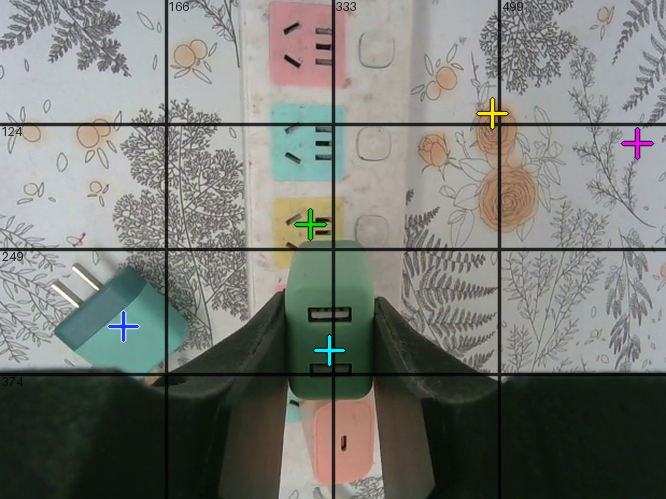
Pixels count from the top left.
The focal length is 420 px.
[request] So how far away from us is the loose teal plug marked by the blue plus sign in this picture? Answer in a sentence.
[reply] From the viewpoint of this photo, the loose teal plug marked by the blue plus sign is 19.8 cm away.
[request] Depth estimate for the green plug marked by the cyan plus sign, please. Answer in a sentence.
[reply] Along the camera's viewing axis, the green plug marked by the cyan plus sign is 12.2 cm out.
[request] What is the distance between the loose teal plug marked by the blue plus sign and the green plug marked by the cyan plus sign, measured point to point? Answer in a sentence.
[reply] distance from the loose teal plug marked by the blue plus sign to the green plug marked by the cyan plus sign is roughly 12.4 cm
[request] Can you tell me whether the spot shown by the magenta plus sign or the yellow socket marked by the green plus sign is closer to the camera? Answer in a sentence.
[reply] When the spot shown by the magenta plus sign and the yellow socket marked by the green plus sign are compared by distance to the camera, the closer is the yellow socket marked by the green plus sign.
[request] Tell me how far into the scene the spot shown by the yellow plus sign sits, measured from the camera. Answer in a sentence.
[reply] The distance from the camera to the spot shown by the yellow plus sign comes out to 24.0 cm.
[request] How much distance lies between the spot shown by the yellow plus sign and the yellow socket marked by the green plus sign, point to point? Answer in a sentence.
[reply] The 3D distance between the spot shown by the yellow plus sign and the yellow socket marked by the green plus sign comes to 12.7 cm.
